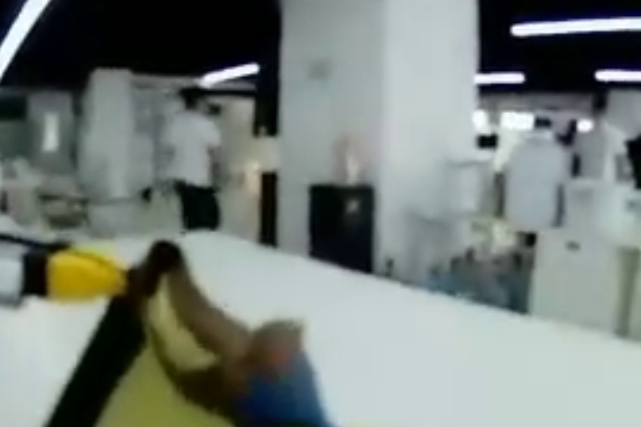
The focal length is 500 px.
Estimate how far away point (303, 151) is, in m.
3.30
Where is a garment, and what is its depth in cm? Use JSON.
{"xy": [534, 165], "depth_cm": 232.4}
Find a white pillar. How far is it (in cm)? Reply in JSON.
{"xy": [382, 13], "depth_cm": 281.8}
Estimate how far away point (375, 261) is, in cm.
293.8
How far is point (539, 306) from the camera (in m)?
2.34
